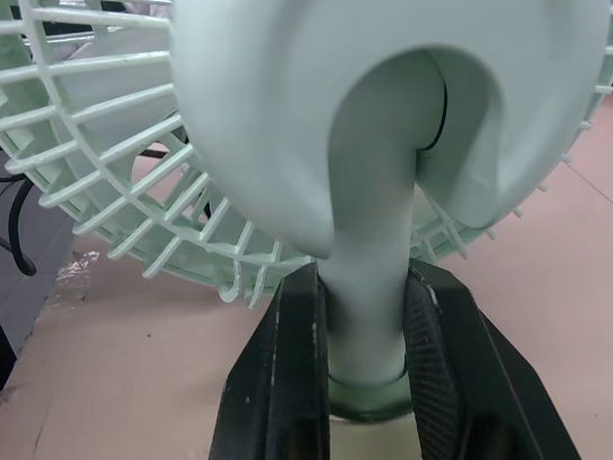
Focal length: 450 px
the surface at (103, 444) vs the surface at (398, 233) farther:
the surface at (103, 444)
more distant: the surface at (352, 390) or the surface at (322, 220):
the surface at (352, 390)
the surface at (396, 343) camera distance:
90mm
depth to the surface at (197, 262):
98mm
real distance the surface at (396, 343) to the surface at (398, 233):
27mm
camera depth of the surface at (73, 99):
80mm
